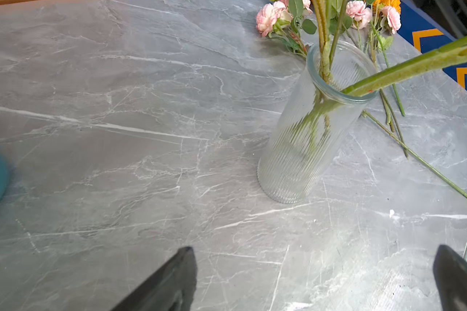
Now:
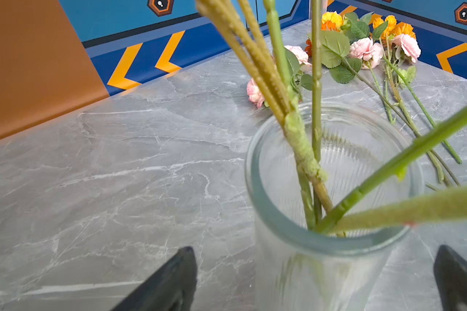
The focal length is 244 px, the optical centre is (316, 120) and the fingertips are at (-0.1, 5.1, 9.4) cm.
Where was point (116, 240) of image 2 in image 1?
[156, 106]
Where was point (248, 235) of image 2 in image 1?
[252, 125]
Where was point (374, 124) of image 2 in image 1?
[362, 59]
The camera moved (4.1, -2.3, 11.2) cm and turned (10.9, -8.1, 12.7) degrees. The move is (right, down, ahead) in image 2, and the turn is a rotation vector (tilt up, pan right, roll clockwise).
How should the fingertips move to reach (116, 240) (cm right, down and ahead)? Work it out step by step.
Same point in image 1: (156, 106)
Lens distortion: small
Corrected for the turn = (156, 106) rotated by (-10.9, 8.1, -12.7) degrees = (204, 182)
Shift in x = 204 - 116 = 88 px
Pixels from centre = 204 - 316 = -112 px
Depth = (focal length * move right - pixels from centre * move ahead) / shift = (244 * 4.1 - (-112) * 11.2) / 88 = (1000.4 - (-1254.4)) / 88 = 2254.8 / 88 = 25.6 cm
Right of the camera ≈ -21.0 cm
Down from the camera ≈ 11.8 cm
Offset = (right, down, depth) - fingertips = (-21.0, 11.8, 25.6) - (-0.1, 5.1, 9.4) = (-20.9, 6.7, 16.2) cm
Between the fingers? no
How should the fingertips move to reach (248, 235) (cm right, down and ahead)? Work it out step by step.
Same point in image 1: (252, 125)
Lens distortion: small, but non-square pixels can throw off triangulation
Depth by eye ≈ 26.9 cm
Right of the camera ≈ -7.5 cm
Down from the camera ≈ 11.8 cm
Offset = (right, down, depth) - fingertips = (-7.5, 11.8, 26.9) - (-0.1, 5.1, 9.4) = (-7.4, 6.7, 17.5) cm
Between the fingers? no
